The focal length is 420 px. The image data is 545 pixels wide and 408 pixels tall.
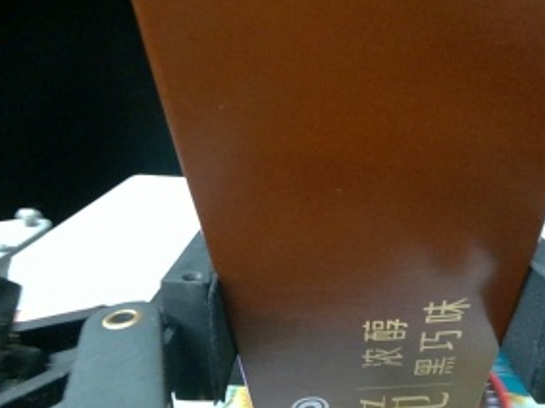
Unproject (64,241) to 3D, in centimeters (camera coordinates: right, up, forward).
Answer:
(-24.4, -4.5, 52.8)

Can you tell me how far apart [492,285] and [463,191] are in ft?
0.072

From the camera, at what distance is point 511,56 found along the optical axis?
0.156ft

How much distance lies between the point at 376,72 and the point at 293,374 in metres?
0.064

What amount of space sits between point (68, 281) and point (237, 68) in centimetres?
52.6

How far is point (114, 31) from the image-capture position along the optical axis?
1394mm

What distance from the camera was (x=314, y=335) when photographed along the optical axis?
0.079 m

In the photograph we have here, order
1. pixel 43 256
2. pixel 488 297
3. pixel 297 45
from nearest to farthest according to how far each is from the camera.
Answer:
pixel 297 45, pixel 488 297, pixel 43 256

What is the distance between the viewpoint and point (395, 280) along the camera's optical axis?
70mm

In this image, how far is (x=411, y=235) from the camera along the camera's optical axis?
65 millimetres

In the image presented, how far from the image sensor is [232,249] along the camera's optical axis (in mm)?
69

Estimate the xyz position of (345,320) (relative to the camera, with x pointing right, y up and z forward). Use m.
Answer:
(0.014, -0.022, 0.077)

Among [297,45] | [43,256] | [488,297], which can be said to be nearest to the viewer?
[297,45]

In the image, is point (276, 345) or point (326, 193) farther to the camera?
point (276, 345)

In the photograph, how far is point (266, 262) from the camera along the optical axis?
7.0 centimetres

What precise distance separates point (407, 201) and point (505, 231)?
18mm

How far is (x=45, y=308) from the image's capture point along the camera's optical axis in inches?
19.31

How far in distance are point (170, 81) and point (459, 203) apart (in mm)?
44

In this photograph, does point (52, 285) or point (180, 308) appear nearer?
point (180, 308)

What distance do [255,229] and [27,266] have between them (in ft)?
1.658

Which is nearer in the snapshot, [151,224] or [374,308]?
[374,308]

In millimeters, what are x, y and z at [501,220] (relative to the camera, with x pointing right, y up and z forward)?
(36, -3, 61)

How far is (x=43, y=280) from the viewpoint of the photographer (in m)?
0.503
